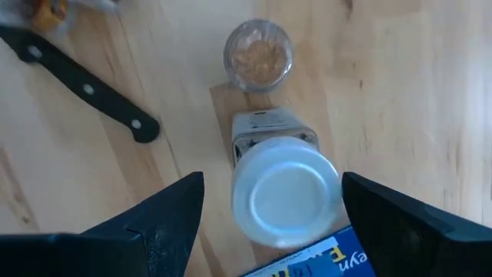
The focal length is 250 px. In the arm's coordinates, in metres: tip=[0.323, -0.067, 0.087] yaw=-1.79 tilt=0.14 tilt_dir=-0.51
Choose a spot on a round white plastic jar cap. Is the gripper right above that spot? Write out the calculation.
Round white plastic jar cap: pixel (286, 188)
Where the gripper would land: (274, 181)
Gap right in the picture ≈ 0.002 m
Gap up in the picture ≈ 0.003 m
Picture right, in the arm's axes = (cos(yaw), sin(yaw)) = (cos(-1.79), sin(-1.79)) = (-0.217, -0.976)
Picture up, in the arm's axes = (-sin(yaw), cos(yaw)) = (0.976, -0.217)
Move = gap right × picture right + gap up × picture up = 0.002 × (-0.217, -0.976) + 0.003 × (0.976, -0.217) = (0.002, -0.003) m
New position = tip + move = (0.323, -0.067) + (0.002, -0.003) = (0.325, -0.070) m
Distance to move = √(0.002² + (-0.003)²) = 0.004 m
Lined up (within 0.02 m)? 0.004 < 0.02, so yes
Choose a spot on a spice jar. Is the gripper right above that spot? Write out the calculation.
Spice jar: pixel (258, 45)
Where the gripper would land: (274, 181)
Gap right in the picture ≈ -0.005 m
Gap up in the picture ≈ 0.061 m
Picture right, in the arm's axes = (cos(yaw), sin(yaw)) = (cos(-1.79), sin(-1.79)) = (-0.217, -0.976)
Picture up, in the arm's axes = (-sin(yaw), cos(yaw)) = (0.976, -0.217)
Move = gap right × picture right + gap up × picture up = -0.005 × (-0.217, -0.976) + 0.061 × (0.976, -0.217) = (0.061, -0.008) m
New position = tip + move = (0.323, -0.067) + (0.061, -0.008) = (0.384, -0.075) m
Distance to move = √(0.061² + (-0.008)²) = 0.062 m
Lined up (within 0.02 m)? 0.062 ≥ 0.02, so no
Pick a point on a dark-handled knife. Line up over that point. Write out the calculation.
Dark-handled knife: pixel (34, 50)
Where the gripper would land: (274, 181)
Gap right in the picture ≈ -0.152 m
Gap up in the picture ≈ 0.063 m
Picture right, in the arm's axes = (cos(yaw), sin(yaw)) = (cos(-1.79), sin(-1.79)) = (-0.217, -0.976)
Picture up, in the arm's axes = (-sin(yaw), cos(yaw)) = (0.976, -0.217)
Move = gap right × picture right + gap up × picture up = -0.152 × (-0.217, -0.976) + 0.063 × (0.976, -0.217) = (0.094, 0.135) m
New position = tip + move = (0.323, -0.067) + (0.094, 0.135) = (0.417, 0.068) m
Distance to move = √(0.094² + 0.135²) = 0.165 m
Lined up before the move (within 0.02 m)? 0.165 ≥ 0.02, so no
